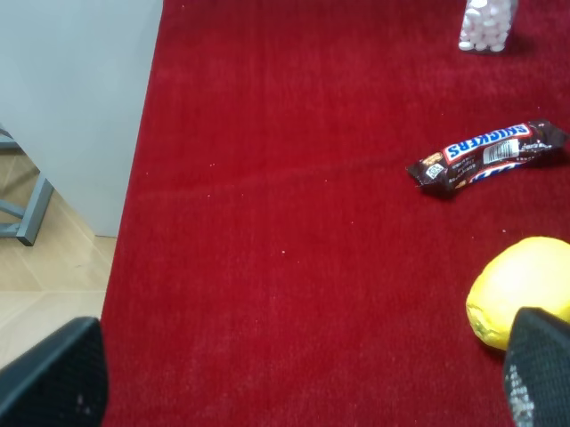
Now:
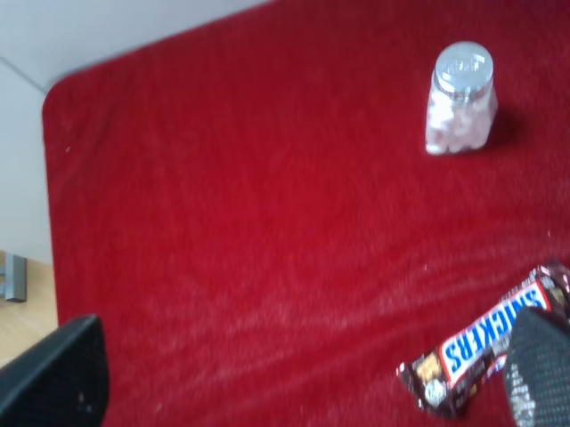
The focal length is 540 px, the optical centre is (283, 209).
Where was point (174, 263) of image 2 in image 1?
[247, 83]
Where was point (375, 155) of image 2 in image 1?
[419, 45]
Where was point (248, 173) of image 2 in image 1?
[319, 41]
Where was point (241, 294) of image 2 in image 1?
[295, 108]
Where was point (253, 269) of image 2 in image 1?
[308, 95]
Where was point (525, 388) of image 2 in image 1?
on the gripper
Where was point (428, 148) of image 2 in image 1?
[460, 44]
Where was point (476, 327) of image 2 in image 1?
[474, 138]
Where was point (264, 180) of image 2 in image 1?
[330, 46]
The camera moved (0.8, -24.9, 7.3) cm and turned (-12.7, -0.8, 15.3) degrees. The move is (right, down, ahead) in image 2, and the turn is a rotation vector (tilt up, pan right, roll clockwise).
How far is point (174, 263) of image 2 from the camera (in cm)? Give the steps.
Match in image 1: (247, 83)
Lens distortion: small
Without the rotation = (247, 83) rotated by (12.7, 0.8, -15.3) degrees = (201, -36)
Parallax in y = -36 - 263 = -299 px
Pixels from centre = -36 - 209 = -245 px
Depth = (focal length × move down - pixels from centre × move ahead) / parallax = (540 × (-24.9) - (-245) × 7.3) / (-299) = (-13446 - (-1788.5)) / (-299) = -11657.5 / (-299) = 39.0 cm
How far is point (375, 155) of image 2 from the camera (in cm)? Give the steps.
Match in image 1: (419, 45)
Lens distortion: small
Without the rotation = (419, 45) rotated by (12.7, 0.8, -15.3) degrees = (371, -133)
Parallax in y = -133 - 155 = -288 px
Pixels from centre = -133 - 209 = -342 px
Depth = (focal length × move down - pixels from centre × move ahead) / parallax = (540 × (-24.9) - (-342) × 7.3) / (-288) = (-13446 - (-2496.6)) / (-288) = -10949.4 / (-288) = 38.0 cm
